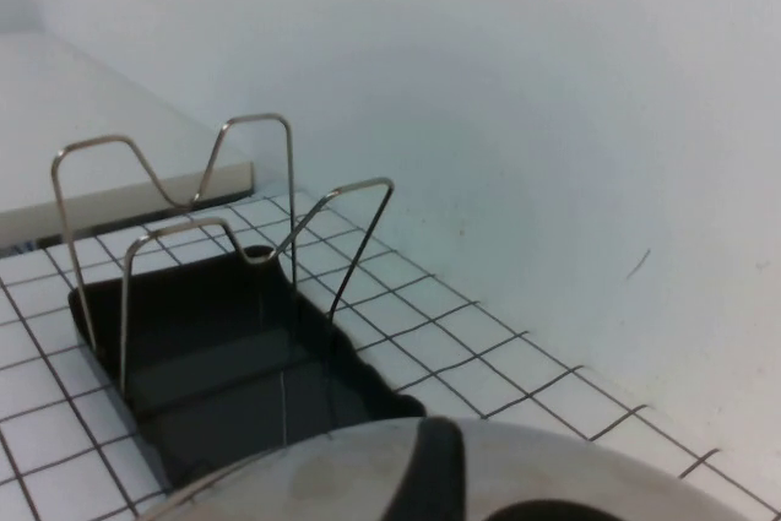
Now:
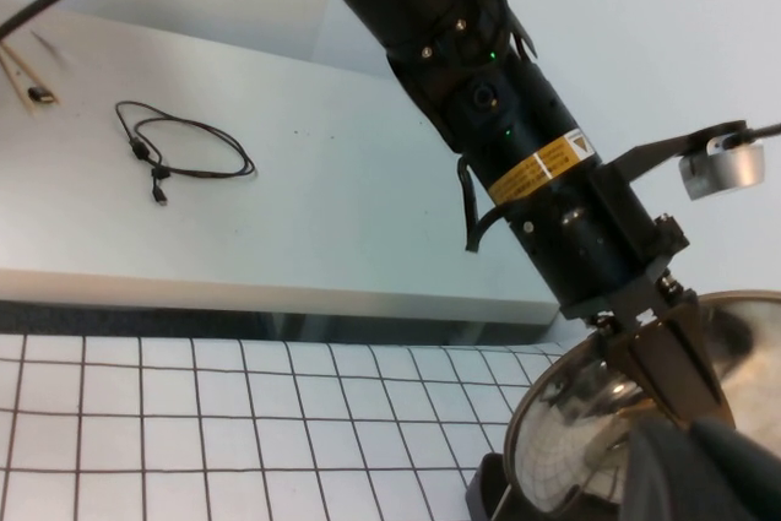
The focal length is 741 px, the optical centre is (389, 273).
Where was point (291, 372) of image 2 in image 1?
out of view
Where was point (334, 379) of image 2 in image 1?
out of view
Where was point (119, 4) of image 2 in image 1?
out of view
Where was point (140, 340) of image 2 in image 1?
out of view
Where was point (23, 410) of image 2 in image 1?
out of view
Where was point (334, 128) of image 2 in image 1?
out of view
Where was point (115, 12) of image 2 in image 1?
out of view
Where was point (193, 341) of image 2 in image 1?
out of view
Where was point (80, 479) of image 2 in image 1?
out of view
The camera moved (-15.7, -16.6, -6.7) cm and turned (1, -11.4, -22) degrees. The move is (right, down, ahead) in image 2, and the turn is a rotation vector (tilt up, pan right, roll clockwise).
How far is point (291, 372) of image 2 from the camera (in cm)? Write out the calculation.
Same point in image 1: out of view, so can't triangulate
Estimated depth ≈ 64.0 cm
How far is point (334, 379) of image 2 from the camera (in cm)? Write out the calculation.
Same point in image 1: out of view, so can't triangulate
Estimated depth ≈ 65.0 cm
